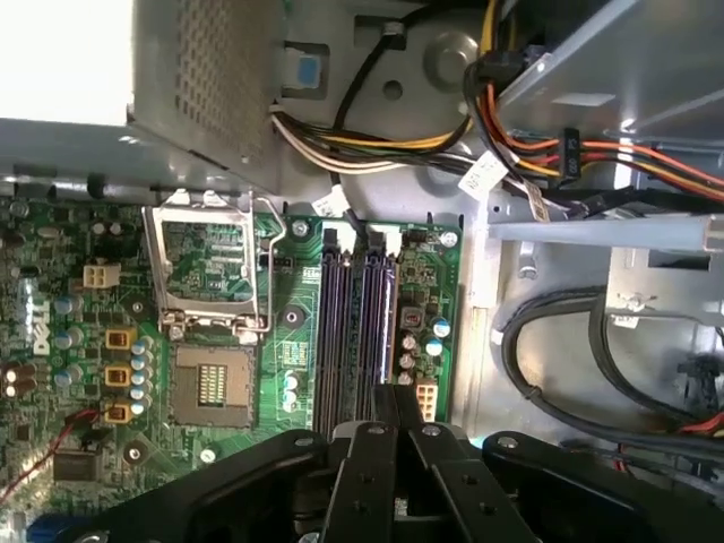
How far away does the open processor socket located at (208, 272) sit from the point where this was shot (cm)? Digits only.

21.4

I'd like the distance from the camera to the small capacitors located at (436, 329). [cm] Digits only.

21.3

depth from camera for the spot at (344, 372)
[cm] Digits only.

21.6

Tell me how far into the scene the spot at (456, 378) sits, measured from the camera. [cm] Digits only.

23.5

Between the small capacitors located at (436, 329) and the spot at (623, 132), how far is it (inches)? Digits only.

4.8

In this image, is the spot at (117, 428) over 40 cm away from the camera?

no

